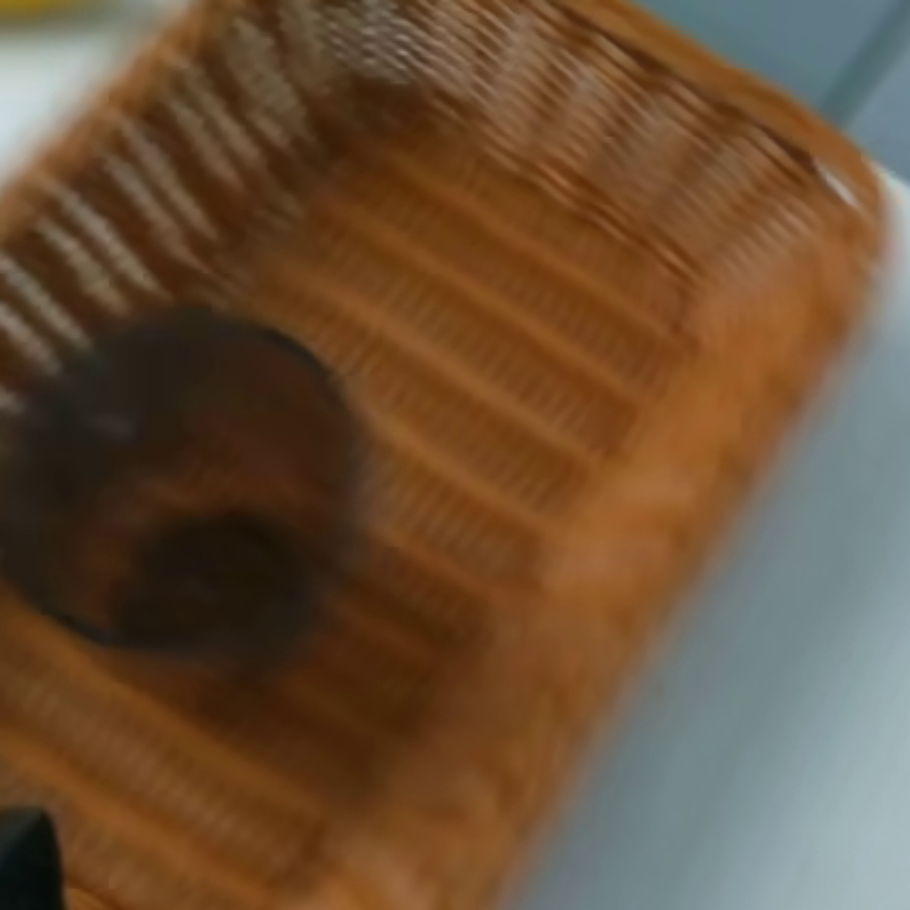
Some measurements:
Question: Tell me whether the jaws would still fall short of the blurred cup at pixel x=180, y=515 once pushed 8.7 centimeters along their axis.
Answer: Yes

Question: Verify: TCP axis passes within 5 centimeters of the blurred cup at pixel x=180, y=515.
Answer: No

